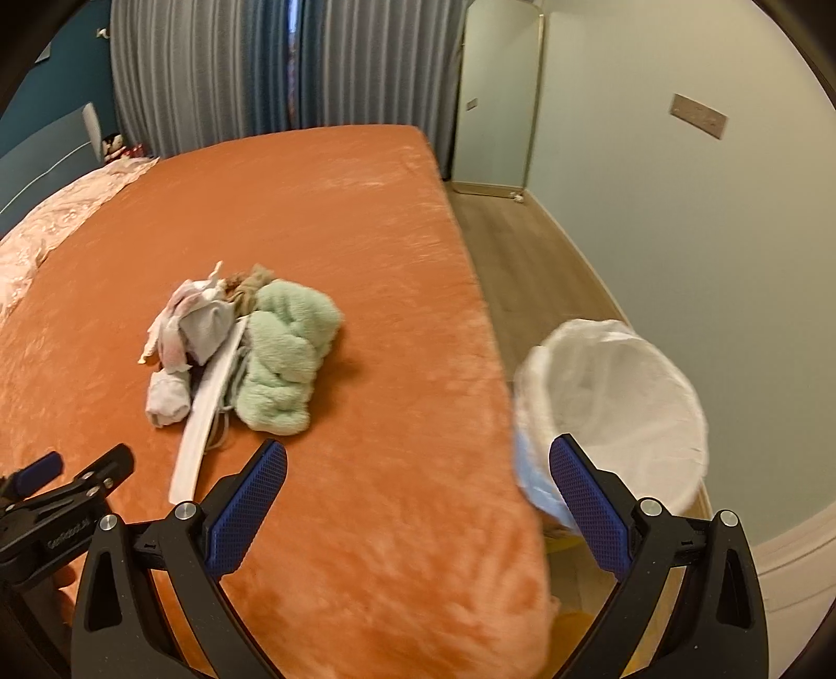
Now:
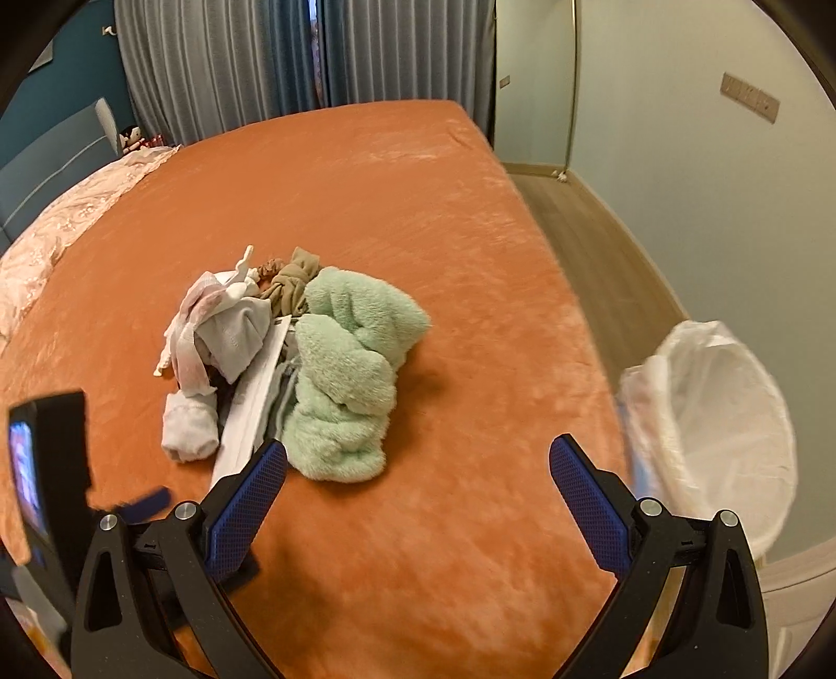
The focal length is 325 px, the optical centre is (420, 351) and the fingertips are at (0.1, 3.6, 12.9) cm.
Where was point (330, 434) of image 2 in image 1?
[268, 394]
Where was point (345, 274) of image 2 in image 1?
[283, 283]
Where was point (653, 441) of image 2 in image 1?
[528, 413]
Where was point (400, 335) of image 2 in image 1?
[319, 327]
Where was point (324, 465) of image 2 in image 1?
[263, 417]
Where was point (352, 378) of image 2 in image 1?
[283, 353]
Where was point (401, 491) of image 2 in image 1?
[319, 443]
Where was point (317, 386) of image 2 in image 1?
[261, 361]
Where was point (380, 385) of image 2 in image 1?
[303, 359]
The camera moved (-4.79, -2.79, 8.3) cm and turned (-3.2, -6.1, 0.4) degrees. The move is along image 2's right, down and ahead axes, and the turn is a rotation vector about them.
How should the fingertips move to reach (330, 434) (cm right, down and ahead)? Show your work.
Same point in image 1: (268, 394)
Lens distortion: small
Without the rotation = (268, 394) rotated by (3.2, 6.1, -0.4) degrees = (309, 375)
Shift in y = 375 - 434 = -59 px
Pixels from centre = 375 - 351 = 24 px
Depth = (focal length * move down - pixels from centre * move ahead) / shift = (325 * (-2.79) - 24 * 8.3) / (-59) = (-906.75 - 199.2) / (-59) = -1105.95 / (-59) = 18.7 cm
Right of the camera ~ -5.4 cm
Down from the camera ~ 5.1 cm
Offset = (right, down, depth) - fingertips = (-5.4, 5.1, 18.7) - (0.1, 3.6, 12.9) = (-5.5, 1.5, 5.8) cm
Between the fingers? no
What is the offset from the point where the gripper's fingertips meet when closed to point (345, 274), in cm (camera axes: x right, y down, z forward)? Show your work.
Same point in image 1: (283, 283)
Lens distortion: too large to triangulate
Estimated depth ~ 20.6 cm
Right of the camera ~ -4.9 cm
Down from the camera ~ -5.0 cm
Offset = (right, down, depth) - fingertips = (-4.9, -5.0, 20.6) - (0.1, 3.6, 12.9) = (-5.0, -8.6, 7.7) cm
Between the fingers? no
